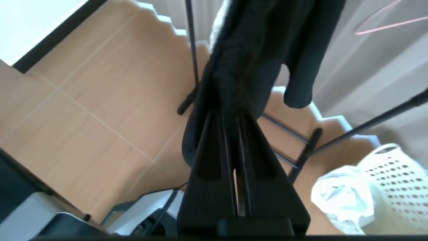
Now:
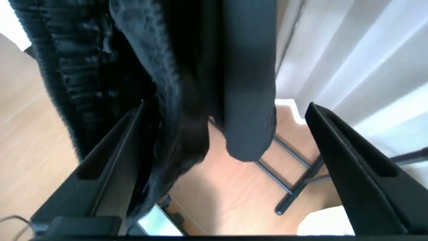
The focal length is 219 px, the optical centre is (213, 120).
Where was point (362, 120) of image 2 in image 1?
[348, 95]
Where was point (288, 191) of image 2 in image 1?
[293, 166]
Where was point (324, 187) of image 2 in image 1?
[323, 157]
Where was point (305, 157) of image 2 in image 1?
[303, 134]
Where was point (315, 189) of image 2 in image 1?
[315, 159]
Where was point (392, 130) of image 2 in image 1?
[373, 99]
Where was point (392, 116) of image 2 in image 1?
[373, 86]
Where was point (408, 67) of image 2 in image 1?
[384, 42]
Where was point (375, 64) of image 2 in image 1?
[357, 44]
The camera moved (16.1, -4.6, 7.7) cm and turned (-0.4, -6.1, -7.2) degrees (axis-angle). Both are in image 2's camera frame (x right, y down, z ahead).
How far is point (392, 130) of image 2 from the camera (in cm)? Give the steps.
In image 1: (373, 99)
Lens distortion: small
With the camera's turn undone = (373, 99) rotated by (0.4, 6.1, 7.2) degrees = (414, 119)
Shift in x = 414 − 392 = 22 px
Pixels from centre = 414 − 213 = 201 px
Depth = (focal length × move right − pixels from centre × move ahead) ÷ shift = (219 × 16.1 − 201 × 7.7) ÷ 22 = (3525.9 − 1547.7) ÷ 22 = 1978.2 ÷ 22 = 89.9 cm
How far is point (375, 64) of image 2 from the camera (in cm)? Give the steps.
In image 1: (357, 44)
Lens distortion: small
With the camera's turn undone = (357, 44) rotated by (0.4, 6.1, 7.2) degrees = (403, 58)
Shift in x = 403 − 375 = 28 px
Pixels from centre = 403 − 213 = 190 px
Depth = (focal length × move right − pixels from centre × move ahead) ÷ shift = (219 × 16.1 − 190 × 7.7) ÷ 28 = (3525.9 − 1463) ÷ 28 = 2062.9 ÷ 28 = 73.7 cm
